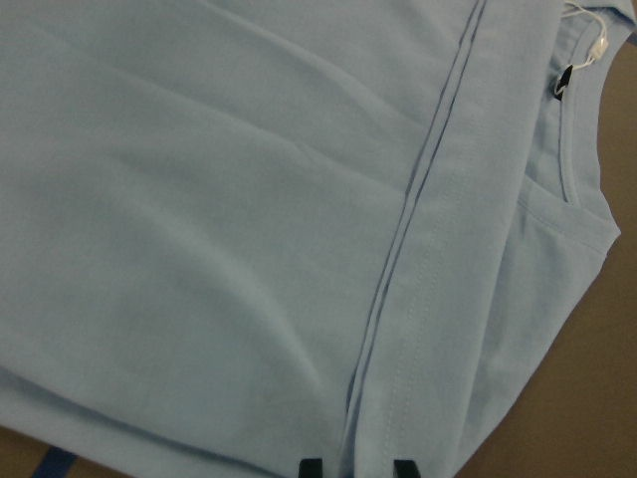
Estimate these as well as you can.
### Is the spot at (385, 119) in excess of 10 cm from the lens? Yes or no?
Yes.

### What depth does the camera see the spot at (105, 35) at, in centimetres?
22.9

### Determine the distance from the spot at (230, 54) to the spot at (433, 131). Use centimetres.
11.4

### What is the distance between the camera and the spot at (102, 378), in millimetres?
174

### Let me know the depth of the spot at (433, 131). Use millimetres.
245

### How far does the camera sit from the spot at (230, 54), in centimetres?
23.8

